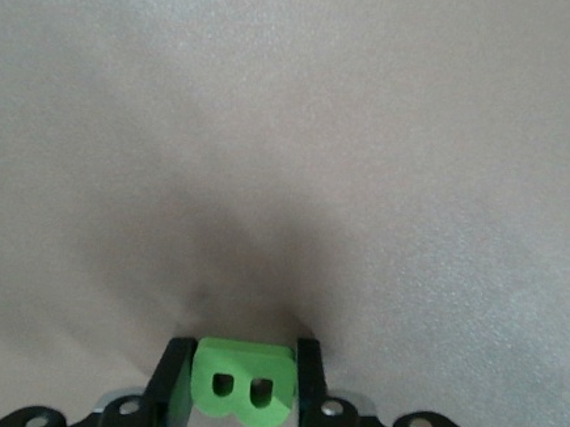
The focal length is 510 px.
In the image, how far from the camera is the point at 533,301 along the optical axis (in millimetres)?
158

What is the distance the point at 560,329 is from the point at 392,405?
0.187 feet

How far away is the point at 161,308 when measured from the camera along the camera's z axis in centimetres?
15.6

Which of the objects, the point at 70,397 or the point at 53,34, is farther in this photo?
the point at 70,397

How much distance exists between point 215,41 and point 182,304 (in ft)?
0.258

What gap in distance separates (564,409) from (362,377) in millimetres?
66

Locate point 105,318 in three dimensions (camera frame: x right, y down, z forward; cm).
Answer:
(-5.5, 3.2, 15.6)

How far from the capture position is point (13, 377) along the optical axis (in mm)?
160

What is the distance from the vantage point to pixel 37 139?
5.70 inches

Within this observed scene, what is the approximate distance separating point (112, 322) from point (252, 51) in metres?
0.092

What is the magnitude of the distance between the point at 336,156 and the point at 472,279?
56 millimetres

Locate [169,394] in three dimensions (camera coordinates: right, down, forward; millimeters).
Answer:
(-29, 46, 129)

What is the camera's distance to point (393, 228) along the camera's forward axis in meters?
0.152

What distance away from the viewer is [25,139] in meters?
0.145

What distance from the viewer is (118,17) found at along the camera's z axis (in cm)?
13.9

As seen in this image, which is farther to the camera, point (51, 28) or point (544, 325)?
point (544, 325)

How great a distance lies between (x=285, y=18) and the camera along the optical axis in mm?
139

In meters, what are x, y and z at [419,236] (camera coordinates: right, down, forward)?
(0.040, 0.007, 0.153)

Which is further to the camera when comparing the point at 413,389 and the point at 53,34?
the point at 413,389

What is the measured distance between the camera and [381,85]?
0.471ft
